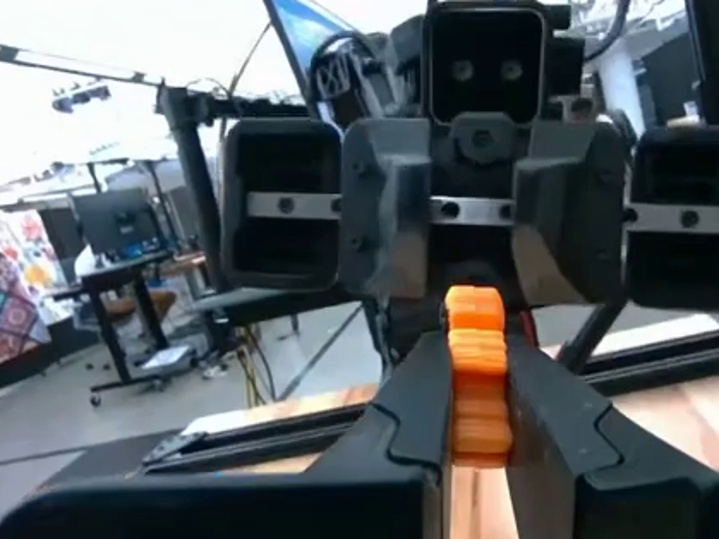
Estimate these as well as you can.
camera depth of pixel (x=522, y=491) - 0.09 m
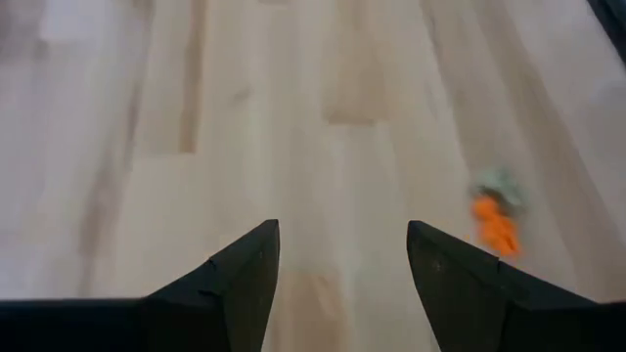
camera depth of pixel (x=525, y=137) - 0.21 m
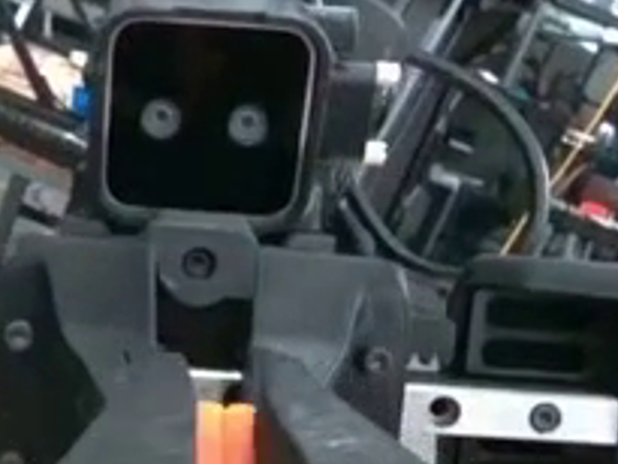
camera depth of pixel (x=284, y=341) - 0.17 m
